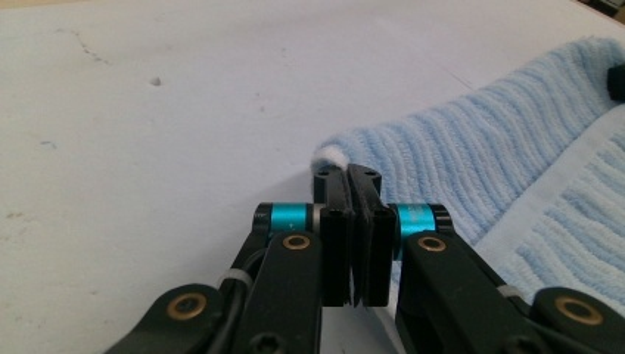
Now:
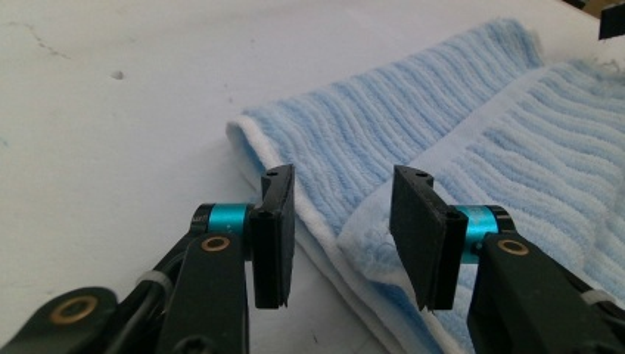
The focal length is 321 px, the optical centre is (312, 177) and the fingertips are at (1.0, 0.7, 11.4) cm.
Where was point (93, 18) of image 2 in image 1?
[133, 25]
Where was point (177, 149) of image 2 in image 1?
[212, 157]
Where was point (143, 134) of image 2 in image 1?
[180, 141]
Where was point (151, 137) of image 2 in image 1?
[187, 144]
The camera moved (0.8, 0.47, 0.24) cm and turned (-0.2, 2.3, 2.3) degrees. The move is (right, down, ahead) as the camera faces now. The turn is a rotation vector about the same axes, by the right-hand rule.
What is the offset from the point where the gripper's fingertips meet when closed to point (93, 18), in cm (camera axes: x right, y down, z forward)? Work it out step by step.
In image 1: (133, 25)
Lens distortion: small
Corrected for the turn = (133, 25) rotated by (0.2, -2.3, -2.3) degrees = (109, 28)
Disparity in x = 109 - 93 = 16 px
Pixels from centre = 109 - 312 = -203 px
Depth = (focal length * move right - pixels from centre * move ahead) / disparity = (321 * 0.8 - (-203) * 0.24) / 16 = (256.8 - (-48.72)) / 16 = 305.52 / 16 = 19.1 cm
Right of the camera: about -13.2 cm
Down from the camera: about -9.6 cm
Offset = (right, down, depth) - fingertips = (-13.2, -9.6, 19.1) - (1.0, 0.7, 11.4) = (-14.2, -10.3, 7.7) cm
Between the fingers? no
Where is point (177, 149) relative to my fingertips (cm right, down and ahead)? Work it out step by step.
In image 1: (212, 157)
Lens distortion: small
Corrected for the turn = (212, 157) rotated by (0.2, -2.3, -2.3) degrees = (197, 160)
Disparity in x = 197 - 177 = 20 px
Pixels from centre = 197 - 312 = -115 px
Depth = (focal length * move right - pixels from centre * move ahead) / disparity = (321 * 0.8 - (-115) * 0.24) / 20 = (256.8 - (-27.6)) / 20 = 284.4 / 20 = 14.2 cm
Right of the camera = (x - centre x) * depth / focal length = (177 - 312) * 14.2 / 321 = -6.0 cm
Down from the camera = (y - centre y) * depth / focal length = (149 - 177) * 14.2 / 321 = -1.2 cm
Offset = (right, down, depth) - fingertips = (-6.0, -1.2, 14.2) - (1.0, 0.7, 11.4) = (-7.0, -1.9, 2.8) cm
Between the fingers? no
